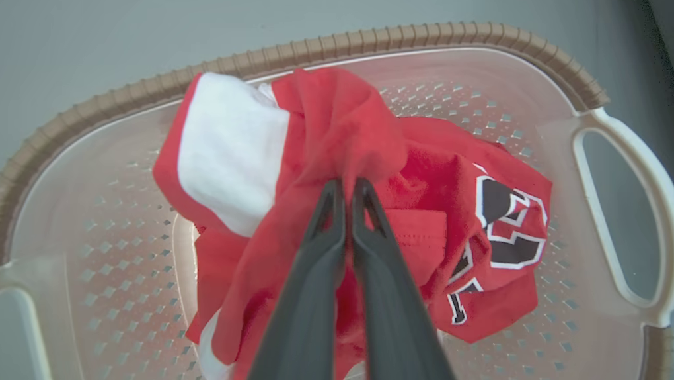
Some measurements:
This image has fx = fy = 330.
is the basket seen at (398, 36) behind the point at (236, 19) depth-wise
No.
The point at (499, 54) closer than the point at (450, 102)?
Yes.
For this image, is the point at (30, 277) less than 86mm away from the camera?
No.
So how far away from us is the point at (546, 22) in this picture? Use millimeters.
About 325mm.
Estimate the camera's range to the point at (629, 111). Use millimeters.
About 325mm.
